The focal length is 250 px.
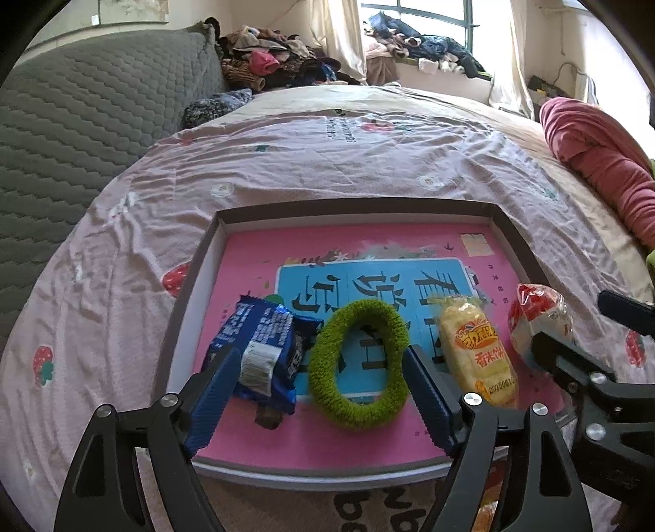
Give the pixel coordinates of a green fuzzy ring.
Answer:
(358,364)

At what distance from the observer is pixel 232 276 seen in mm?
216

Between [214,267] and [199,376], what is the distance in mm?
154

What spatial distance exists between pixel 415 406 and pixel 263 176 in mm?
313

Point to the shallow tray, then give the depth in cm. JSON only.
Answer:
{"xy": [197, 262], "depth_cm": 19.8}

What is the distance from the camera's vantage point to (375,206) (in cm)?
23.5

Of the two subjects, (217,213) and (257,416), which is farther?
(217,213)

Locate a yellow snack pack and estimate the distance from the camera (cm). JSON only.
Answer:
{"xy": [476, 352], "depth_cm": 13.0}

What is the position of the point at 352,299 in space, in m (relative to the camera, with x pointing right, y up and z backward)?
(0.022, -0.015, -0.193)

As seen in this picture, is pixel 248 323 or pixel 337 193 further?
pixel 337 193

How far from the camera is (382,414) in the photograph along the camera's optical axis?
124mm

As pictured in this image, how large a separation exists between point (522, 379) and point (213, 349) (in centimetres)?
22.1

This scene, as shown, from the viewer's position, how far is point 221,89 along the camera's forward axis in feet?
3.242

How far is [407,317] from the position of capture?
0.590 ft

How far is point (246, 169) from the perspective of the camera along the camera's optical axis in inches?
13.17

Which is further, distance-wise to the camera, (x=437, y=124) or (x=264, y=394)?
(x=437, y=124)

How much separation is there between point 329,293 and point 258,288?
0.197 feet

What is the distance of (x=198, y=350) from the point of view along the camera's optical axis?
0.172 metres

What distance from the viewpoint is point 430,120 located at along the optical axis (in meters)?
0.509

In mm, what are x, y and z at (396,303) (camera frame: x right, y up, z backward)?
(56, -17, -188)

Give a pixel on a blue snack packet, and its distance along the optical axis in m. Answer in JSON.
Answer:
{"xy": [262, 348], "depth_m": 0.147}
